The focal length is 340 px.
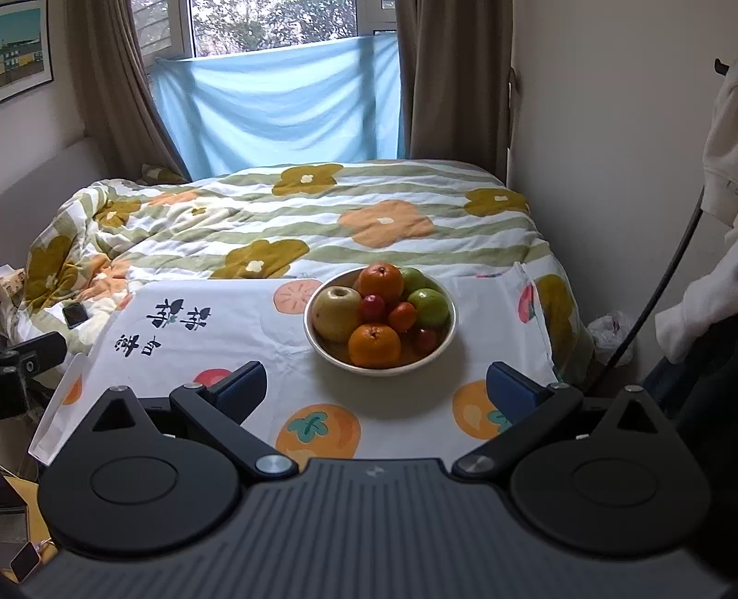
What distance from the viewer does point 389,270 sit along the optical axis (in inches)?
17.25

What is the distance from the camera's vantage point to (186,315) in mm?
504

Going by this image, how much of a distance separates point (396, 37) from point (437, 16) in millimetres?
286

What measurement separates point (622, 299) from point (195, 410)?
3.361 feet

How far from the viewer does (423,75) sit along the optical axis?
51.17 inches

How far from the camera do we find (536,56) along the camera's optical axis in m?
1.005

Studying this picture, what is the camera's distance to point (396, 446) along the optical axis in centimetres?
33.8

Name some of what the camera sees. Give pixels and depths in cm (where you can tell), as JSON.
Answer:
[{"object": "black cable", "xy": [664, 281]}, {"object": "white fruit-print cloth", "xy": [193, 341], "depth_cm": 46.0}, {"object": "yellow pear", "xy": [336, 314], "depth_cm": 41.7}, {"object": "green apple", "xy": [429, 307], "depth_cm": 43.2}, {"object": "cream bowl", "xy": [414, 361], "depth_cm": 41.4}]

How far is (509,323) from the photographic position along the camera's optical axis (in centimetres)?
46.7

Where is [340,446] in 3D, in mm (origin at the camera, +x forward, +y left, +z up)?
(340, 37, -173)

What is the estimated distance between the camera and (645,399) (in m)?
0.067

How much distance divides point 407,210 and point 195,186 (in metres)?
0.961

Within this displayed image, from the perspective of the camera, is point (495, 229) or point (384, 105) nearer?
point (495, 229)

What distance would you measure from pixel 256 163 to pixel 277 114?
0.295m

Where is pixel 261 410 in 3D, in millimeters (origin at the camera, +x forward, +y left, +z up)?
(375, 134, -149)

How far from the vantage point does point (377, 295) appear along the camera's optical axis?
42.0 centimetres

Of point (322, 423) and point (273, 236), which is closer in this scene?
point (322, 423)

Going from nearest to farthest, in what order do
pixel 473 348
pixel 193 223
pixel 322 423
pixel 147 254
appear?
pixel 322 423 → pixel 473 348 → pixel 147 254 → pixel 193 223
